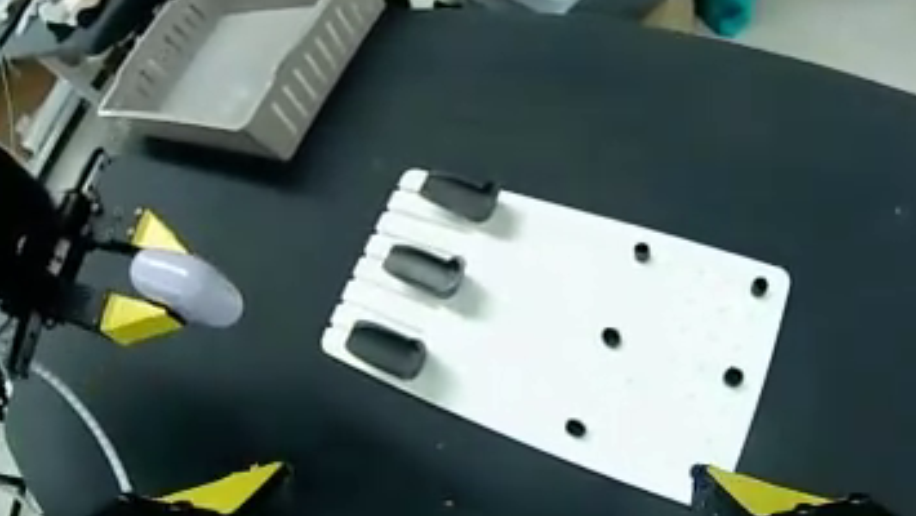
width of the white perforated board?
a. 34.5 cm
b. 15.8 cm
b. 15.8 cm
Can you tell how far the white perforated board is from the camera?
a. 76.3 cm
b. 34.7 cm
b. 34.7 cm
